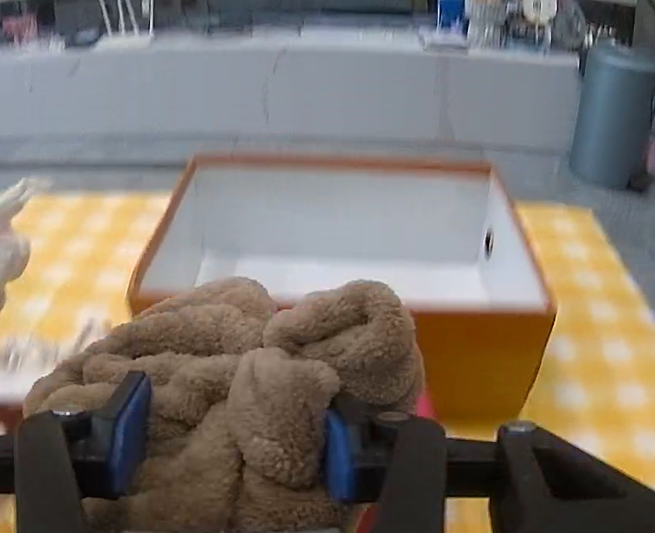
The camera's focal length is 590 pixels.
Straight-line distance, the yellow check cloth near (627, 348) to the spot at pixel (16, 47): 2.1 metres.
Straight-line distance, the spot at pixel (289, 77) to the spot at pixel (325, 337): 1.7 metres.
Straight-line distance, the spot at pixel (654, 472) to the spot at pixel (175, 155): 1.6 metres.
